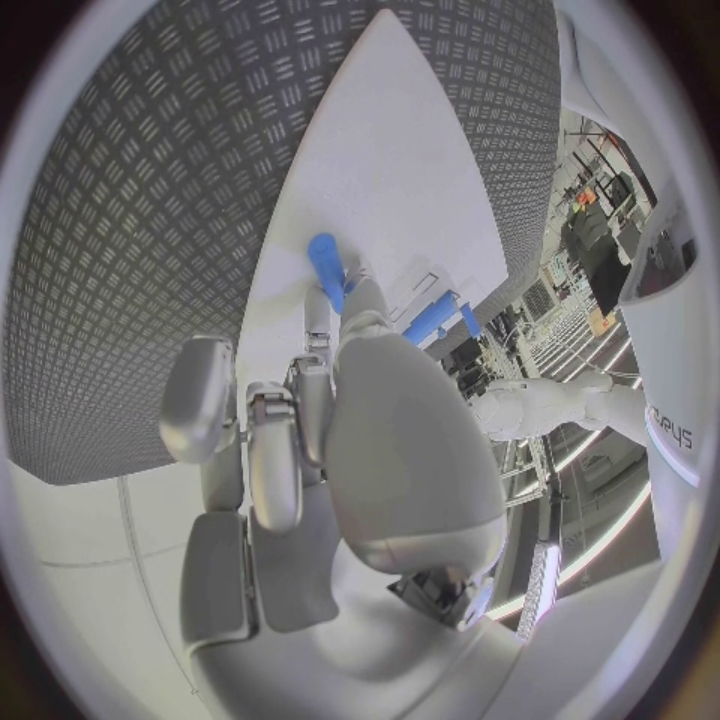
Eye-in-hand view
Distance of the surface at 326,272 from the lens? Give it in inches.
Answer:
3.9 in.
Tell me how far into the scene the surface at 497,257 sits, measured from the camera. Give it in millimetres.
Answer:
204 mm.
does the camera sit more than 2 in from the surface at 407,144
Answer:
Yes.
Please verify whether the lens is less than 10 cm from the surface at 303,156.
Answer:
Yes.
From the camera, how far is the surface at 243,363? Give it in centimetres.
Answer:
14.9 cm.
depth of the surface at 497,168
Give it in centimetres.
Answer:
9.2 cm.
